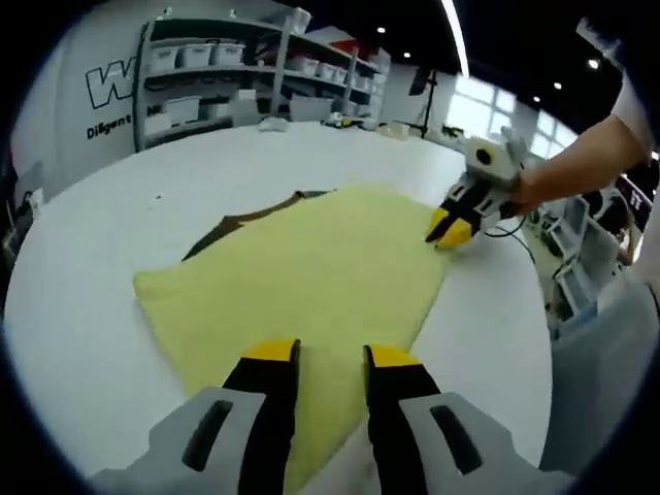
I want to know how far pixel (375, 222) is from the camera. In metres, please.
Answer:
0.282
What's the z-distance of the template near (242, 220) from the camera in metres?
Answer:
0.242
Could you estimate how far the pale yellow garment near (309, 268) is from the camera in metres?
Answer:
0.197
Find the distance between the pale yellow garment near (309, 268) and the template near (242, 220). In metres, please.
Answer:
0.110
